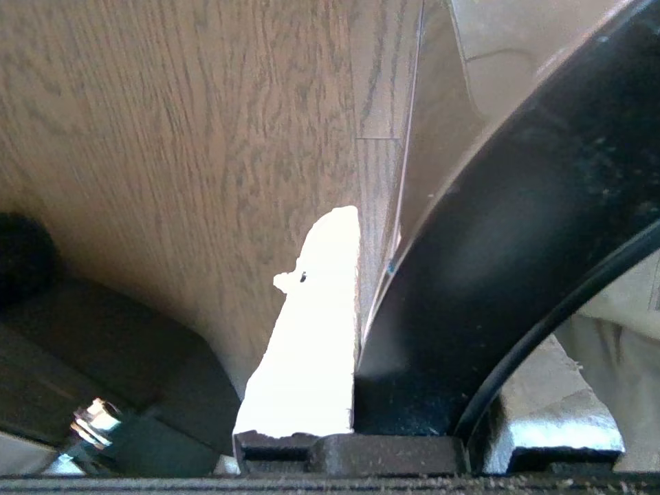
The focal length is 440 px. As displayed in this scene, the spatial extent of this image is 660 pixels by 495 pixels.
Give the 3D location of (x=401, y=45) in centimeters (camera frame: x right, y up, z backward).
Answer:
(5.9, 16.6, -36.4)

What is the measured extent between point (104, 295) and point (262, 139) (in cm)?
28.9

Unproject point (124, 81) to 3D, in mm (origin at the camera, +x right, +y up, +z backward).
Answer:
(-197, 159, -442)

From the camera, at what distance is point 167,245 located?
54.8cm

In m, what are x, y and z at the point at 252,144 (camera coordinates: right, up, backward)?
(-0.075, 0.101, -0.445)

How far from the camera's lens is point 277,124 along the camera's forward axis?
1.407 ft

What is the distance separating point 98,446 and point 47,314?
0.184m

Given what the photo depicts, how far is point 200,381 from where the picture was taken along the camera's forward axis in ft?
1.771

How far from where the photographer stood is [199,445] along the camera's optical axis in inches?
20.43

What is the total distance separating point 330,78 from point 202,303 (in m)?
0.342

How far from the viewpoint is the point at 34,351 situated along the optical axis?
1.349 ft

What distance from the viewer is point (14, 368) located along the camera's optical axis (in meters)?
0.392

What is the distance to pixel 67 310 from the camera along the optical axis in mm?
515

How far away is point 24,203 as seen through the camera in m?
0.564

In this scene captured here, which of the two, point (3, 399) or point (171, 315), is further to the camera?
point (171, 315)

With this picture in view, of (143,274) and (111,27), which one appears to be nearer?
(111,27)

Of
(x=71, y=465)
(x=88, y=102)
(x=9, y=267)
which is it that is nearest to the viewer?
(x=71, y=465)

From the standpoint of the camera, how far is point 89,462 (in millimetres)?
383

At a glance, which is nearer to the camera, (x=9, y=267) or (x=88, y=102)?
(x=88, y=102)

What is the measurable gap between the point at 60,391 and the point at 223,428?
21.6 cm

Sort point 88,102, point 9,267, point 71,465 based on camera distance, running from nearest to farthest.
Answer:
1. point 71,465
2. point 88,102
3. point 9,267

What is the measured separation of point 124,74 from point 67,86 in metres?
0.067

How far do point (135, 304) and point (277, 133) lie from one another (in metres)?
0.292
